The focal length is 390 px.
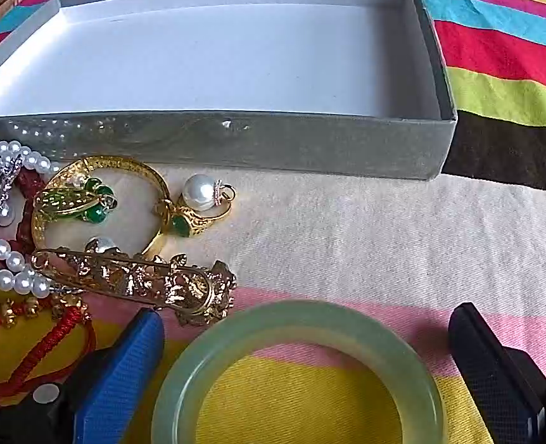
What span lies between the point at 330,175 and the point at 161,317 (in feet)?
0.277

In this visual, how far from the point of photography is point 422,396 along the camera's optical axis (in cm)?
8.9

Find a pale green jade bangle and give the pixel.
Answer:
(299, 438)

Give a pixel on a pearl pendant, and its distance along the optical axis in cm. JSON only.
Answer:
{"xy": [204, 191], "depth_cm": 14.2}

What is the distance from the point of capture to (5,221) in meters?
0.156

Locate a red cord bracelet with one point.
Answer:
(31, 360)

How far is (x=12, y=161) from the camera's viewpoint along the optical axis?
0.153 m

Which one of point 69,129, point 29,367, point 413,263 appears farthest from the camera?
point 69,129

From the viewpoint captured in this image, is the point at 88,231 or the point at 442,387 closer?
the point at 442,387

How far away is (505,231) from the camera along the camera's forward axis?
132 mm

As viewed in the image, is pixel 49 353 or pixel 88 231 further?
pixel 88 231

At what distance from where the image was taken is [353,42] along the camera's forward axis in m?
0.212

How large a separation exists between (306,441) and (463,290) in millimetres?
72

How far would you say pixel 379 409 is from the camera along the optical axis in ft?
0.335

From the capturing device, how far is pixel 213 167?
0.531 ft

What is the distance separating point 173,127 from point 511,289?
14.0 centimetres

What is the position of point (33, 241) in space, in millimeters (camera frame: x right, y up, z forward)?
(-94, -8, 132)

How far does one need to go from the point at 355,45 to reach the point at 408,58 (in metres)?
0.035

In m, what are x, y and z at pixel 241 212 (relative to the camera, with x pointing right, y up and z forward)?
(-0.012, 0.004, 0.148)

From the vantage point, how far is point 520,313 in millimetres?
113

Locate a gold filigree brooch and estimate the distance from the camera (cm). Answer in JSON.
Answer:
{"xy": [141, 277], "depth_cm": 12.2}

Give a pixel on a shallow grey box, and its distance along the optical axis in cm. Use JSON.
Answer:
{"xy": [204, 140], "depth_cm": 14.9}
